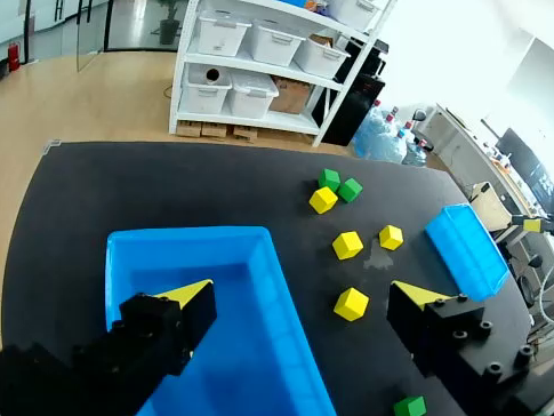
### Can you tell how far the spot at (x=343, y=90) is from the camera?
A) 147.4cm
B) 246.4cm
A

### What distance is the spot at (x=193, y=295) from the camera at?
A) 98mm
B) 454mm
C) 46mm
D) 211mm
A

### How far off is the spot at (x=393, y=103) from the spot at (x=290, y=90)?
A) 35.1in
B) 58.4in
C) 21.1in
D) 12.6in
B

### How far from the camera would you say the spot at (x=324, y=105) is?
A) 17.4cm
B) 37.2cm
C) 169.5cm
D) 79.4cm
C

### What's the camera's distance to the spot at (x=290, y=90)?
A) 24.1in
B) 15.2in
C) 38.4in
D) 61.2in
D

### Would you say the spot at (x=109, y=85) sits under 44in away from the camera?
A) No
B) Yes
A

